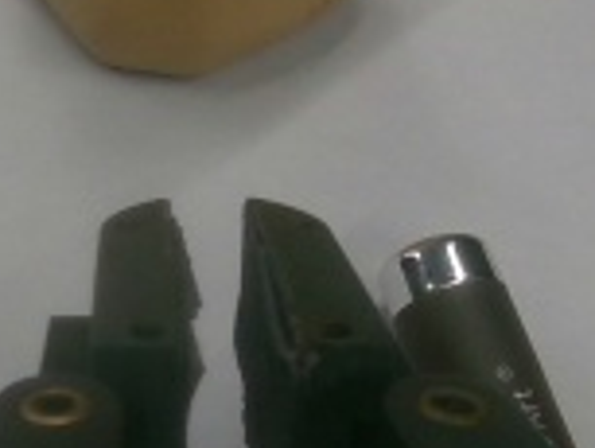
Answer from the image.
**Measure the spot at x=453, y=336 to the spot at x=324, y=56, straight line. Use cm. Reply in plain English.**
They're about 8.0 cm apart.

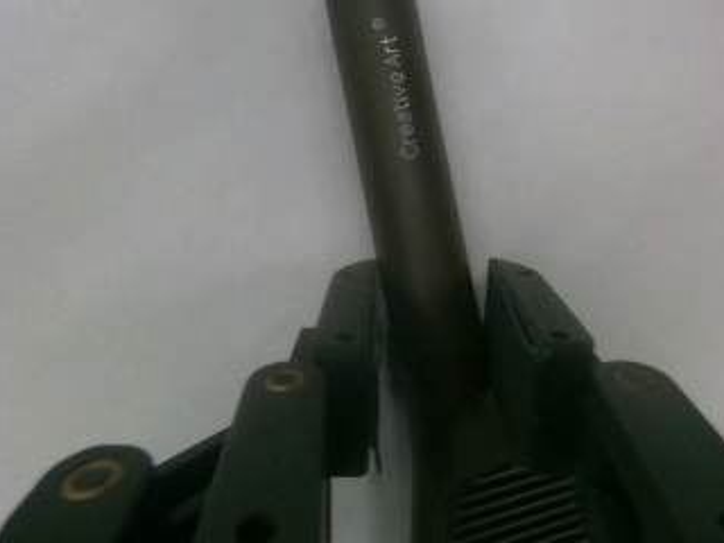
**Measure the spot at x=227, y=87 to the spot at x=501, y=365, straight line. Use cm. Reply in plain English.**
They're about 8.5 cm apart.

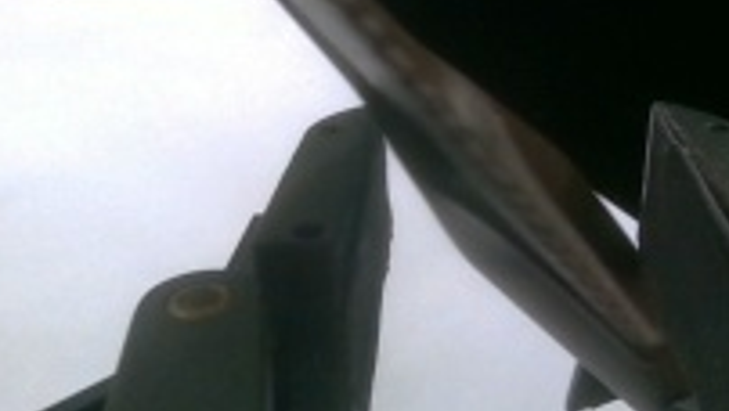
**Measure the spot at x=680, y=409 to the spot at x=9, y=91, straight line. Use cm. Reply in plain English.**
They're about 31.1 cm apart.

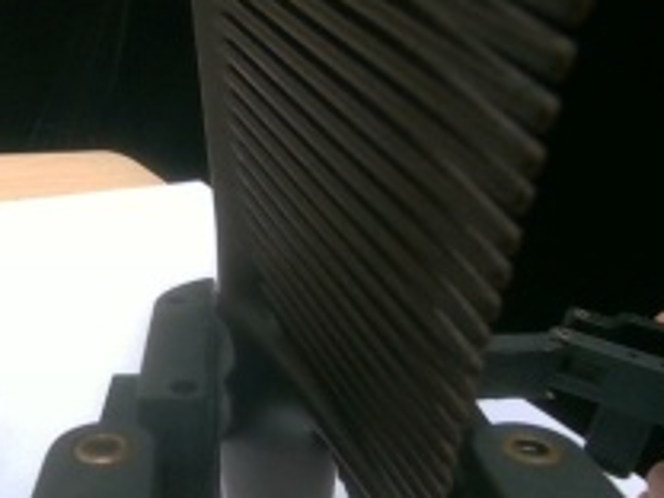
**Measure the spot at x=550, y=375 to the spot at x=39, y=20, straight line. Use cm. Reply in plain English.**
They're about 123.3 cm apart.

